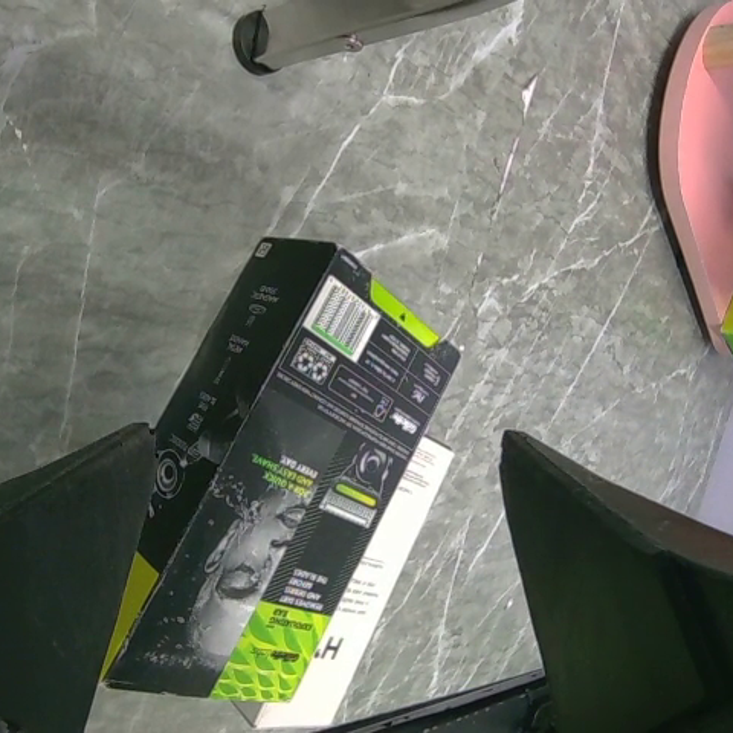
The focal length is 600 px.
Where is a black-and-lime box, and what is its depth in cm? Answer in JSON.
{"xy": [297, 416], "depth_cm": 23.2}
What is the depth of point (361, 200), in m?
0.300
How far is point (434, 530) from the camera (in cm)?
40.2
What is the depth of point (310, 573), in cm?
25.6
